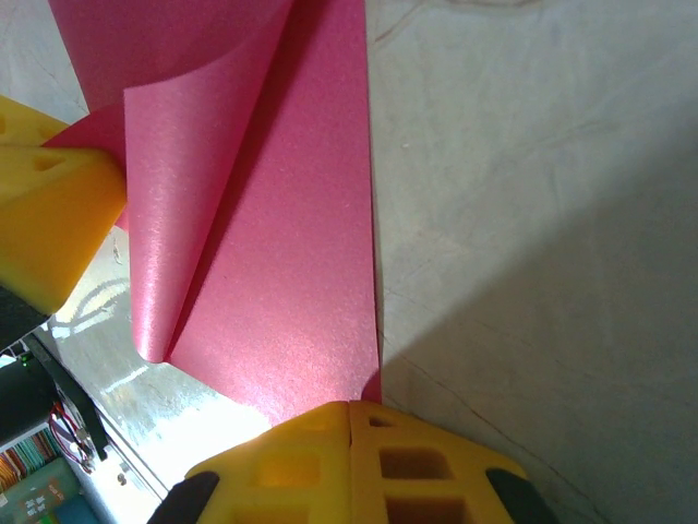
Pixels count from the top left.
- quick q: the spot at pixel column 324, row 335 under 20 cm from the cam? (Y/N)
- Y
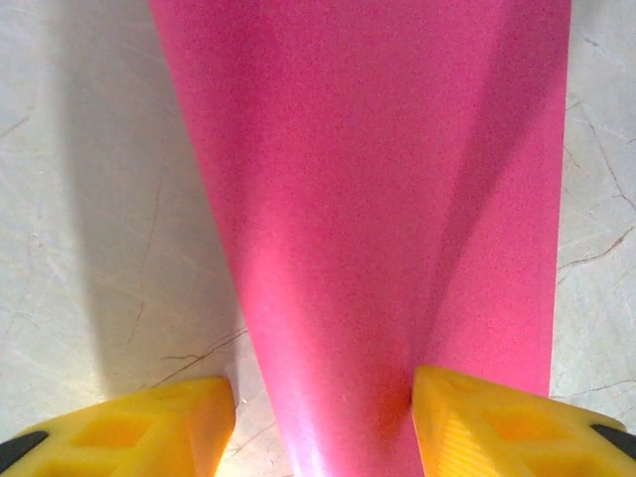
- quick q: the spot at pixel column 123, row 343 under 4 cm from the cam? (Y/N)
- N
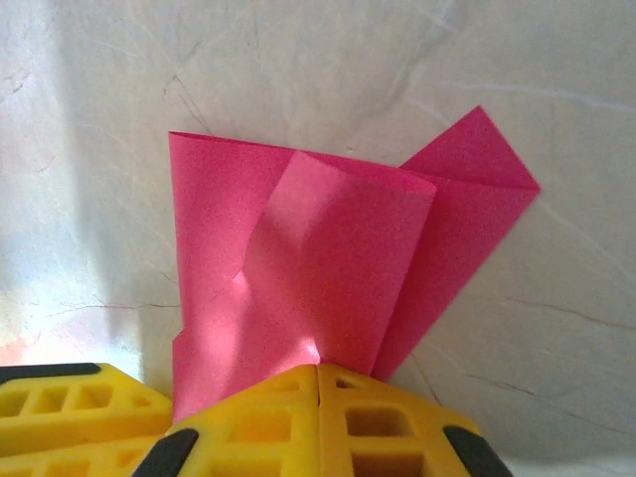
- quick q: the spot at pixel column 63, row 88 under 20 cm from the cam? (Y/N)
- Y
